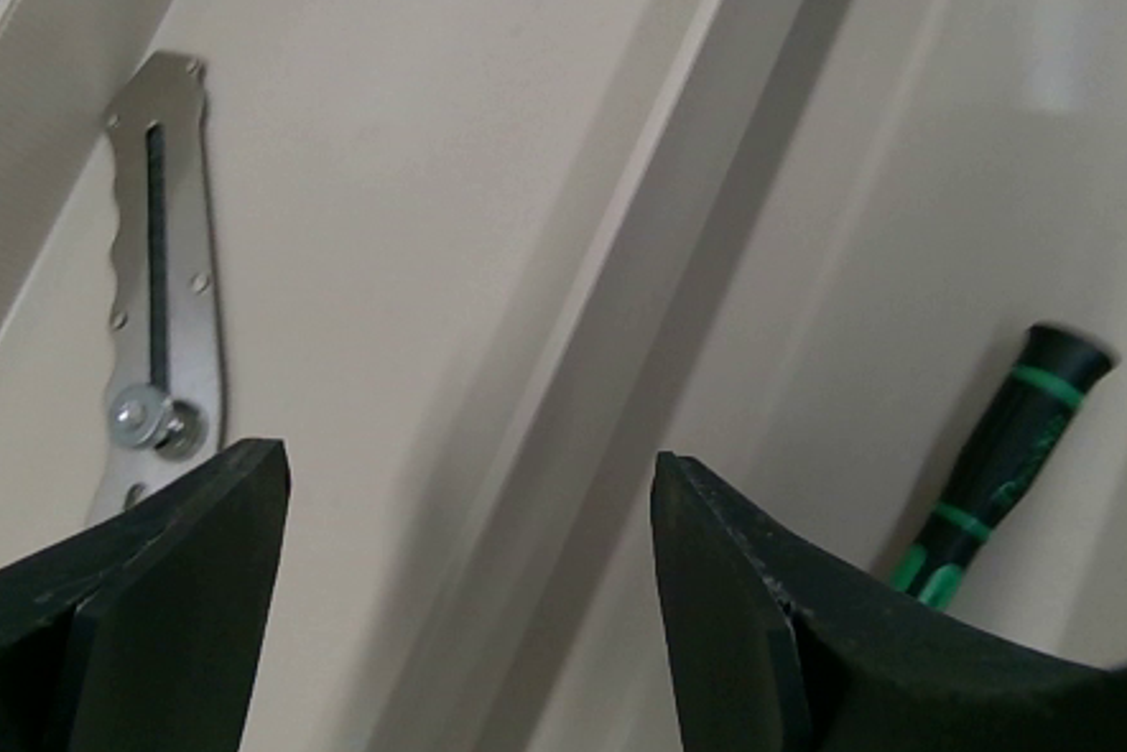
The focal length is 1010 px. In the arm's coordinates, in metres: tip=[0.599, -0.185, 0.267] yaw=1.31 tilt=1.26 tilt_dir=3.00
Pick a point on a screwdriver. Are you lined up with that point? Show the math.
Screwdriver: pixel (1059, 363)
Going straight down, the gripper lands at: (499, 494)
Offset right in the picture ≈ 0.098 m
Offset up in the picture ≈ 0.041 m
Picture right, in the arm's axes = (cos(yaw), sin(yaw)) = (cos(1.31), sin(1.31)) = (0.258, 0.966)
Picture up, in the arm's axes = (-sin(yaw), cos(yaw)) = (-0.966, 0.258)
Move = offset right × picture right + offset up × picture up = 0.098 × (0.258, 0.966) + 0.041 × (-0.966, 0.258) = (-0.014, 0.105) m
New position = tip + move = (0.599, -0.185) + (-0.014, 0.105) = (0.585, -0.080) m
Distance to move = √((-0.014)² + 0.105²) = 0.106 m
Lined up (within 0.02 m)? 0.106 ≥ 0.02, so no
